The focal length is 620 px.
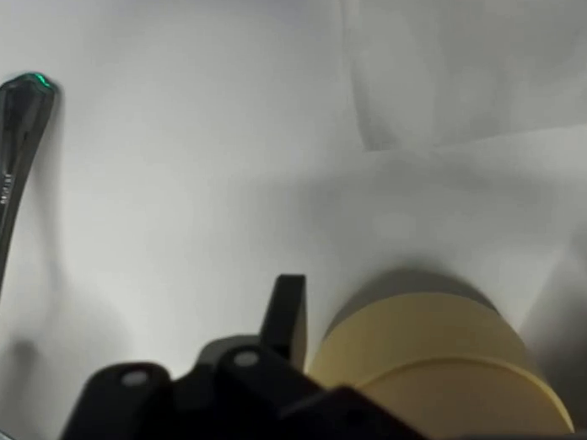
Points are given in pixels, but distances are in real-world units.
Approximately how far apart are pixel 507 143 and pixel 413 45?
53 mm

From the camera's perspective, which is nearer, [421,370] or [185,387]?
[185,387]

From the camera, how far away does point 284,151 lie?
244 mm

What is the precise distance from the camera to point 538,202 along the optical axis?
243 mm

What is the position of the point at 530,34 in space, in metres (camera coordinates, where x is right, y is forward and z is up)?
(0.090, 0.229, 0.071)

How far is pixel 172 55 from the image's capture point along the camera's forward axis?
23.9 cm

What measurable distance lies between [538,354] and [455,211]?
7.4 centimetres

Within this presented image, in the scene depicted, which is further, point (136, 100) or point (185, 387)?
point (136, 100)

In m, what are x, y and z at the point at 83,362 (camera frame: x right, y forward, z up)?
(-0.087, 0.268, -0.060)

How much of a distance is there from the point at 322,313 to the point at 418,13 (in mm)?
125

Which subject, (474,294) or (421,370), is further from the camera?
(474,294)

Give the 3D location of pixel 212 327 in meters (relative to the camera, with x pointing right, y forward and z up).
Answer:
(-0.033, 0.262, -0.045)

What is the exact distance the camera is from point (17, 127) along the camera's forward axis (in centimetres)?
23.9

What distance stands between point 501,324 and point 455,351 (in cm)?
4.8

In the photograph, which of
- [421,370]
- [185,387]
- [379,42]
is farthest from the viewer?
[379,42]

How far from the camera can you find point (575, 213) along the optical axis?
24.3cm

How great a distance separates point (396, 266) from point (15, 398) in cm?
17.0

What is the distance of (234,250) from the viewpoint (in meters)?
0.254

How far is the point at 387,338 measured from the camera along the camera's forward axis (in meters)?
0.211

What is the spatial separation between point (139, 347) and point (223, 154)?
0.089 m

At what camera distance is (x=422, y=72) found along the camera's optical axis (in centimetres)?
23.4

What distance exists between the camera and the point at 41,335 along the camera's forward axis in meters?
0.267

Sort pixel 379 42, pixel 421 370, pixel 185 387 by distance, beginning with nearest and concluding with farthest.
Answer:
1. pixel 185 387
2. pixel 421 370
3. pixel 379 42
